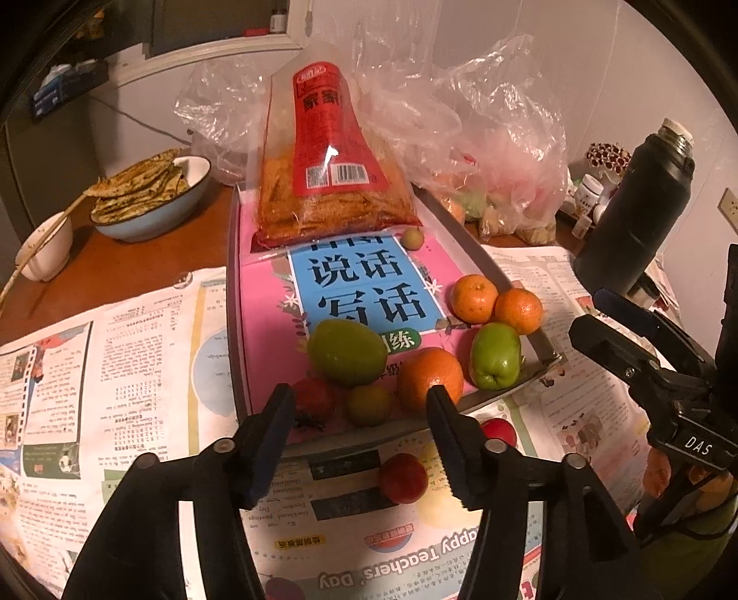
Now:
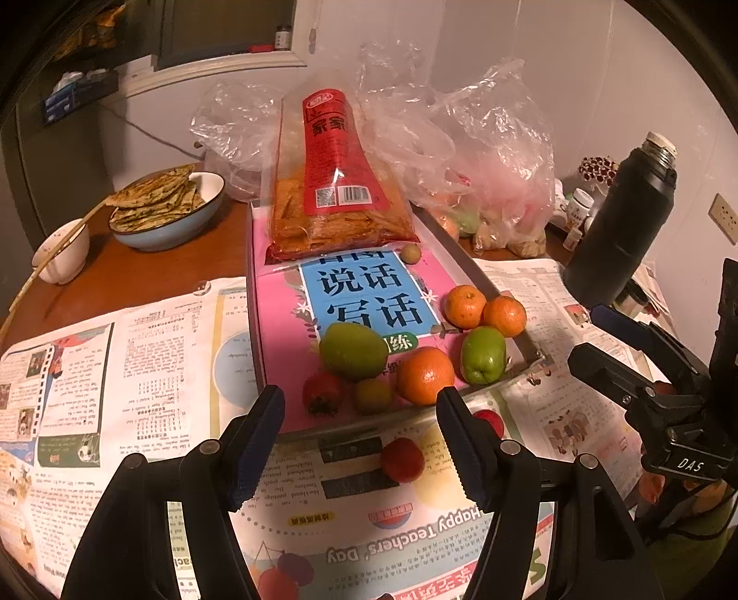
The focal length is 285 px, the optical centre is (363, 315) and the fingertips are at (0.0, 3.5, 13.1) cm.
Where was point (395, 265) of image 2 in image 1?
[395, 251]
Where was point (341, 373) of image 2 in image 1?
[332, 377]
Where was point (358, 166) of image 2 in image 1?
[353, 143]
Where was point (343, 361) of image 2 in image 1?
[336, 363]
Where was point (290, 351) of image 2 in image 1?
[275, 351]
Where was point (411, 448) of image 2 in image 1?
[413, 464]
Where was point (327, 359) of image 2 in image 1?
[317, 361]
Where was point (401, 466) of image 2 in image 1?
[402, 485]
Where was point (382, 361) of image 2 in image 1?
[380, 362]
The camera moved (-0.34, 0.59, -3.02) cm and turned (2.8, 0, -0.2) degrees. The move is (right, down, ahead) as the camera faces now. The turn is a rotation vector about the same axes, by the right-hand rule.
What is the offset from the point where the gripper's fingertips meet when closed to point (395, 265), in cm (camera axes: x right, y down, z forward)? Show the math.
Same point in image 1: (395, 251)
Lens distortion: small
Without the rotation = (395, 251) rotated by (-2.8, 0, 0.2) degrees = (395, 266)
Shift in y = 266 − 265 = 1 px, too small to triangulate
Estimated depth ≈ 31.4 cm
Right of the camera = (x − centre x) × depth / focal length = (395 − 363) × 31.4 / 285 = 3.5 cm
Down from the camera = (y − centre y) × depth / focal length = (265 − 315) × 31.4 / 285 = -5.5 cm
From the fingertips = (right, down, depth) − fingertips = (3.5, -5.5, 31.4) − (0.0, 3.5, 13.1) = (3.5, -9.0, 18.3) cm
Between the fingers? no
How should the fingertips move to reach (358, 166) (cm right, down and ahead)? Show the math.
Same point in image 1: (353, 143)
Lens distortion: too large to triangulate
Estimated depth ≈ 29.4 cm
Right of the camera ≈ -0.6 cm
Down from the camera ≈ -17.0 cm
From the fingertips = (right, down, depth) − fingertips = (-0.6, -17.0, 29.4) − (0.0, 3.5, 13.1) = (-0.6, -20.5, 16.3) cm
Between the fingers? no
